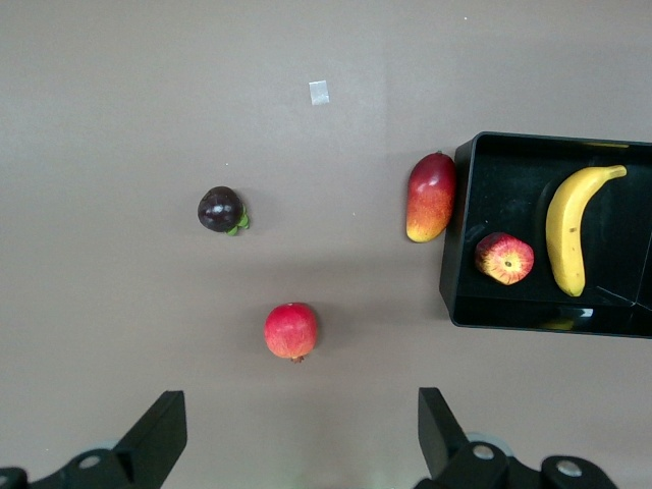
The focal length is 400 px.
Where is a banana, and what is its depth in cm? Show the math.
Pixel: (574, 194)
Edge pixels: (554, 278), (596, 167)
Span in pixels = sqrt((596 - 554)^2 + (278 - 167)^2) = 119 px
True span ≈ 16.4 cm
Depth = focal length * true span / span in pixels = 400 * 16.4 / 119 = 55.1 cm
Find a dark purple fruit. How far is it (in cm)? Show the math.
Pixel: (220, 211)
Edge pixels: (209, 191), (233, 234)
Span in pixels = sqrt((233 - 209)^2 + (234 - 191)^2) = 49 px
True span ≈ 6.8 cm
Depth = focal length * true span / span in pixels = 400 * 6.8 / 49 = 55.5 cm
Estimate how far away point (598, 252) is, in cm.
58.1
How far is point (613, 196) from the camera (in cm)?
56.4
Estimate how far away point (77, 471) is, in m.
0.099
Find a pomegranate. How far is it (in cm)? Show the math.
Pixel: (290, 325)
Edge pixels: (290, 303), (290, 359)
Span in pixels = 359 - 303 = 56 px
True span ≈ 7.8 cm
Depth = focal length * true span / span in pixels = 400 * 7.8 / 56 = 55.7 cm
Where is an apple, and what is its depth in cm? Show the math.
Pixel: (503, 257)
Edge pixels: (493, 279), (514, 237)
Span in pixels = sqrt((514 - 493)^2 + (279 - 237)^2) = 47 px
True span ≈ 6.2 cm
Depth = focal length * true span / span in pixels = 400 * 6.2 / 47 = 52.8 cm
